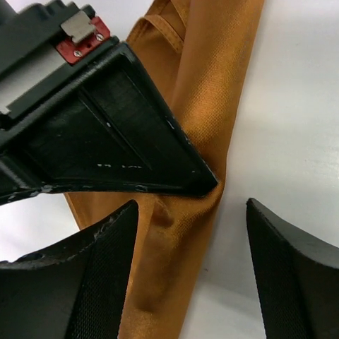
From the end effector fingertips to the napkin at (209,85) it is 0.07 m.
